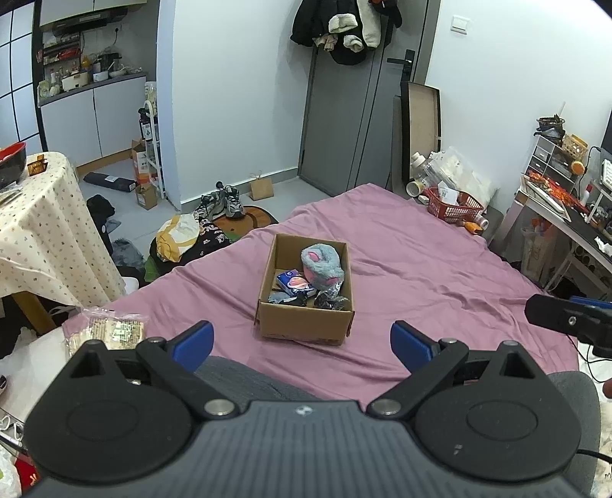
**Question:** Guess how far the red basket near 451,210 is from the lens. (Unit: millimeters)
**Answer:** Roughly 859 millimeters

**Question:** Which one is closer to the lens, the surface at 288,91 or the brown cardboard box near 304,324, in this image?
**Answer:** The brown cardboard box near 304,324

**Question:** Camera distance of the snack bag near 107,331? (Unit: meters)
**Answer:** Roughly 0.402 meters

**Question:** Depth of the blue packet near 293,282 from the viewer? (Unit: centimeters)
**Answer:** Roughly 55.4 centimeters

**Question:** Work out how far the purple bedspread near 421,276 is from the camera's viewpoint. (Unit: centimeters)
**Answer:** Roughly 62.6 centimeters

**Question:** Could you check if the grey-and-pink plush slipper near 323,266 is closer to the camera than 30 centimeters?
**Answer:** No

